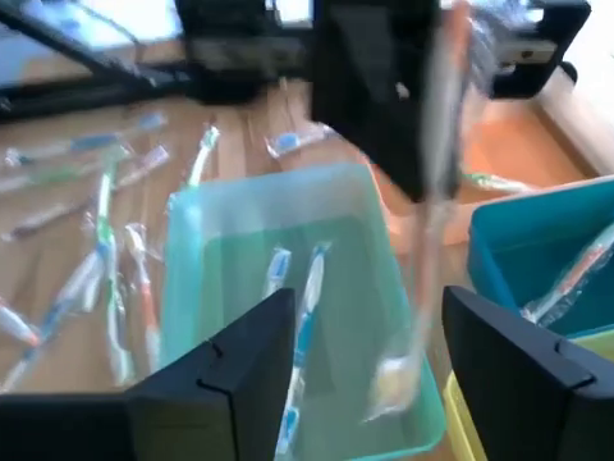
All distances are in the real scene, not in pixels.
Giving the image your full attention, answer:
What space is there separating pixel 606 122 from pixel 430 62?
14.11 inches

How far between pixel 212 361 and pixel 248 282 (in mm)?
338

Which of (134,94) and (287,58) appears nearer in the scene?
(287,58)

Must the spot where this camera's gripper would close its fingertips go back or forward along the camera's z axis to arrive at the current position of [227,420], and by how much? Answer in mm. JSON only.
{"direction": "back", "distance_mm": 50}

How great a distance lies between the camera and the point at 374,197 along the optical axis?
1.232ft

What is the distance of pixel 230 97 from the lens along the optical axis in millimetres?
195

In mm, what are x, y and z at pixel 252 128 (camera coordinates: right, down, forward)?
(-69, -132, 543)

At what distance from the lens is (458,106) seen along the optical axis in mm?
141

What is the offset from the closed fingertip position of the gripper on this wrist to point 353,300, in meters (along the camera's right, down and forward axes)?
(0.025, 0.045, 0.268)

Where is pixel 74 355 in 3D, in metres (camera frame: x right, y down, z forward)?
(-0.201, 0.108, 0.374)

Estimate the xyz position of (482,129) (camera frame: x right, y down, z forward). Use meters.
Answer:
(0.218, -0.124, 0.497)

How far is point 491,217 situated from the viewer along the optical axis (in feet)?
1.170

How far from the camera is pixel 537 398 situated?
0.063 metres

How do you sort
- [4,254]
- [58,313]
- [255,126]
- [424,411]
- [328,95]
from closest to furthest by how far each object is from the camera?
[328,95], [424,411], [58,313], [4,254], [255,126]

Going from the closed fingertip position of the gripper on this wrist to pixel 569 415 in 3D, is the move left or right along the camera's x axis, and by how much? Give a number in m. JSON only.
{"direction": "right", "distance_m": 0.019}

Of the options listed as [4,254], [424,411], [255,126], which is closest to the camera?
[424,411]

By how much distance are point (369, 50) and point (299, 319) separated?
261 millimetres

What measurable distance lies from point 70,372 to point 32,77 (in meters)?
0.501

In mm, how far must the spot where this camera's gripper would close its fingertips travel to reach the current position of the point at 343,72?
104

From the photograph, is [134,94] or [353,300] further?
[134,94]

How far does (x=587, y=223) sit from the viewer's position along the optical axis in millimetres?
382

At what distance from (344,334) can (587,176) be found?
0.320 meters

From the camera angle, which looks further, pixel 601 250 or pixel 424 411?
pixel 601 250

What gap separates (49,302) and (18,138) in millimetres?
291

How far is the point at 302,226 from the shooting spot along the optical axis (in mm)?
436

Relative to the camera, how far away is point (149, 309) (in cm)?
39.1

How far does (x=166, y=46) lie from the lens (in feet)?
2.246
